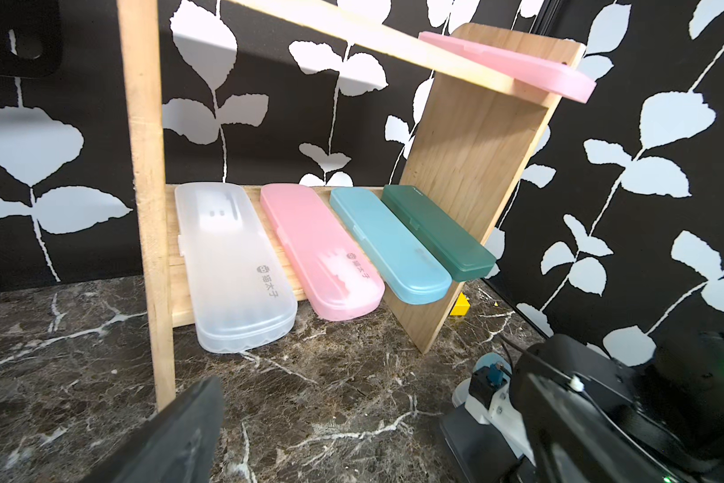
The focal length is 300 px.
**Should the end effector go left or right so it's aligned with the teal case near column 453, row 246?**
right

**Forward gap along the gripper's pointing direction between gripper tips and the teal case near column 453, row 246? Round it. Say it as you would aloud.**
twenty-seven centimetres

